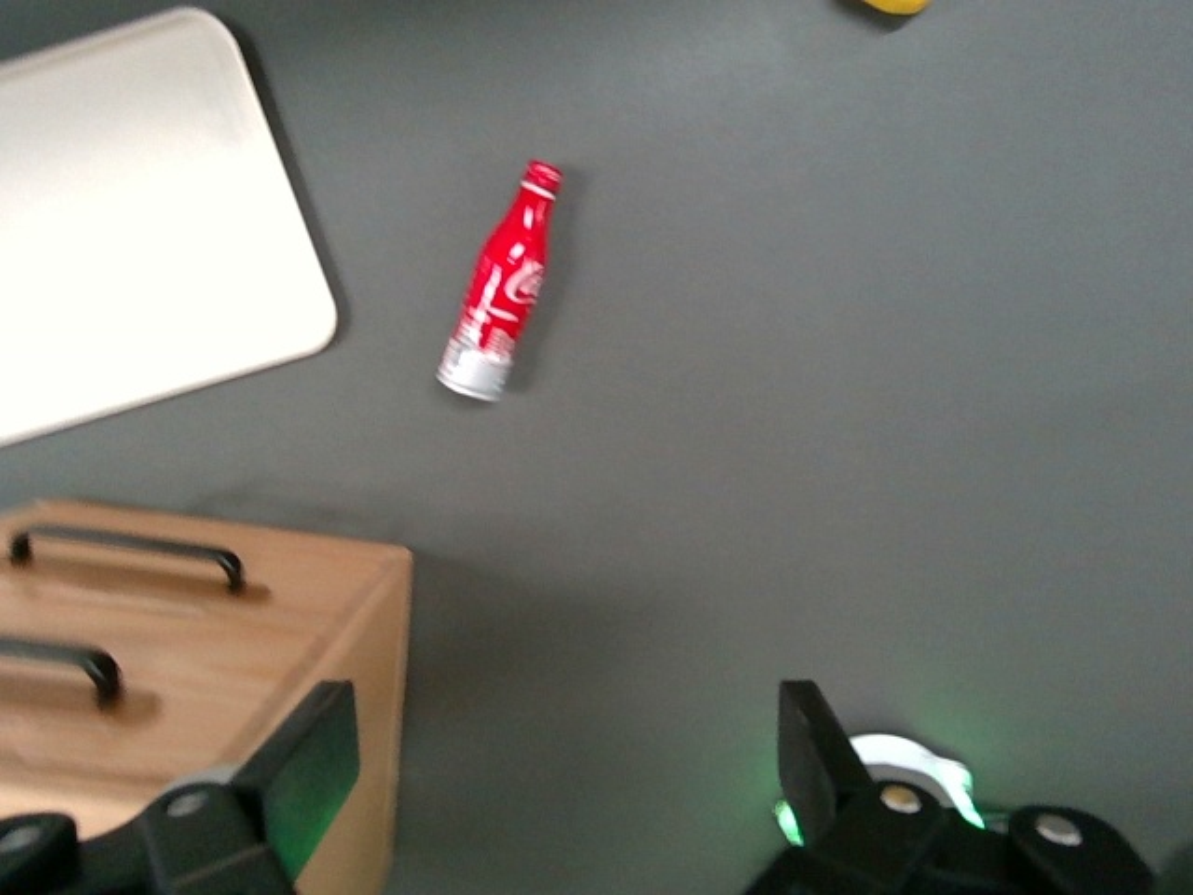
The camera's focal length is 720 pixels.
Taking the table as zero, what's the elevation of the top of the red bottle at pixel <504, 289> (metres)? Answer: 0.052
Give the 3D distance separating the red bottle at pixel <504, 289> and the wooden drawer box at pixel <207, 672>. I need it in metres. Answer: 0.329
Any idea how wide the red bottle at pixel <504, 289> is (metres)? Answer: 0.050
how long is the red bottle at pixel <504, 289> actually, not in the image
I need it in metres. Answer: 0.187
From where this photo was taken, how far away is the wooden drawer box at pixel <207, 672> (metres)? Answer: 0.440
